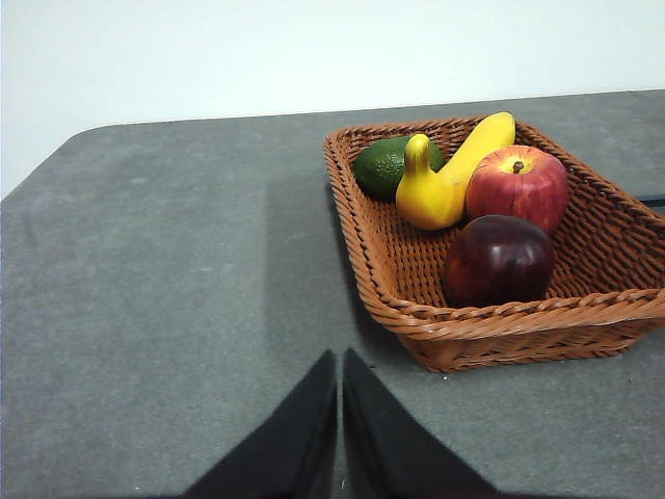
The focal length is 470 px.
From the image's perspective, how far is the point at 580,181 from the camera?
35.3cm

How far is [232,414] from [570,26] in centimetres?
71.9

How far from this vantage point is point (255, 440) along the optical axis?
0.264ft

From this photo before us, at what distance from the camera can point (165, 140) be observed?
632 millimetres

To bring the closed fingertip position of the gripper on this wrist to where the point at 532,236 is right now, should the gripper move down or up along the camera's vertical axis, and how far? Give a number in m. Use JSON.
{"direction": "up", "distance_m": 0.038}

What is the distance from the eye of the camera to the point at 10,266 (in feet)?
1.262

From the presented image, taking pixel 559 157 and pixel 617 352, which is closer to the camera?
pixel 617 352

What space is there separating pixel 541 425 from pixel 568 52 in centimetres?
65.4

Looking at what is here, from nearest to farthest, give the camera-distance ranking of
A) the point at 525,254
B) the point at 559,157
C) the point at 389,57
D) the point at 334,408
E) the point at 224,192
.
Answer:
the point at 334,408 → the point at 525,254 → the point at 559,157 → the point at 224,192 → the point at 389,57

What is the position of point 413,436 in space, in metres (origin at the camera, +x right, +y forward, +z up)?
(0.012, 0.080, -0.032)

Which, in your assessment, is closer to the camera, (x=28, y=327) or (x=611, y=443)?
(x=611, y=443)

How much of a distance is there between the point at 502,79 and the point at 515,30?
0.225ft

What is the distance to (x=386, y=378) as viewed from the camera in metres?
0.273

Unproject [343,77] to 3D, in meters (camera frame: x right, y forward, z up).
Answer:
(0.005, 0.688, 0.252)

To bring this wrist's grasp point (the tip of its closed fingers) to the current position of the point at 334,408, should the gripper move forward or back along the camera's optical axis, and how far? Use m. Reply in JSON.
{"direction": "back", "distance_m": 0.018}

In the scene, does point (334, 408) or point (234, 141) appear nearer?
point (334, 408)

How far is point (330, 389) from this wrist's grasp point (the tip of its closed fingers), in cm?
2.2

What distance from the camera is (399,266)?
35.1 centimetres

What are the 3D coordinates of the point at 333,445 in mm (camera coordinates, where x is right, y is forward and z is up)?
(-2, 113, -46)

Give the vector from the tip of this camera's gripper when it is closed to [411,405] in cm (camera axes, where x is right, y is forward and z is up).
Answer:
(3.8, 13.3, -5.5)

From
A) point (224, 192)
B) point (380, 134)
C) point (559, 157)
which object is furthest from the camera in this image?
point (224, 192)

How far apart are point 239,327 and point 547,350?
0.189 metres

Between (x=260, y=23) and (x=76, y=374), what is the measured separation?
0.518 m

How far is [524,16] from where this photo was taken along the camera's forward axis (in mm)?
675

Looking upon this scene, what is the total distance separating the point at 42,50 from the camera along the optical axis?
617 mm

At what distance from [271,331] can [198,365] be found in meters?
0.050

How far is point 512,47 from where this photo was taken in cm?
69.6
